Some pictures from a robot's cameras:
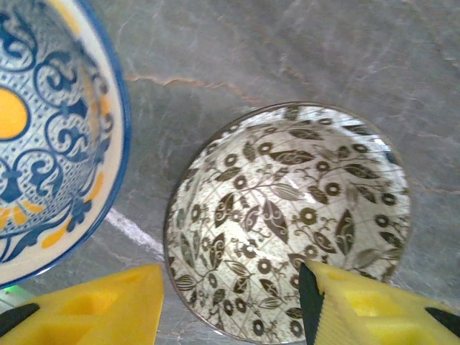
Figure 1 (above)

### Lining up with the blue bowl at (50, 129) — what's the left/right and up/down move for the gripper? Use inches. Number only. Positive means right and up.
(-3.2, 1.3)

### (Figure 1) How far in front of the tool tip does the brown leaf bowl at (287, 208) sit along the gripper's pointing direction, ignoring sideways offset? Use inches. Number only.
3.1

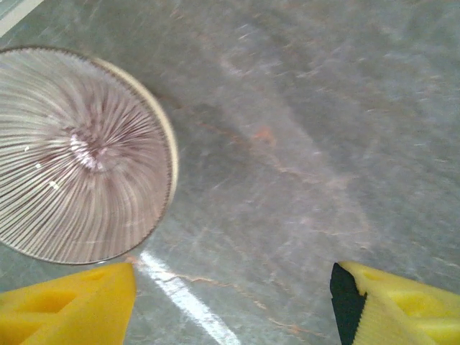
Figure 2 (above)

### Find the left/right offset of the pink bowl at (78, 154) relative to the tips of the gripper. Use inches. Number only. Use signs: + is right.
-3.9

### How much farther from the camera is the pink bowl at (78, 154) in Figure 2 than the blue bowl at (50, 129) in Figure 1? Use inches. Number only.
2.1

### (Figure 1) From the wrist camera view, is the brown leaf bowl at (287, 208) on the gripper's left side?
No

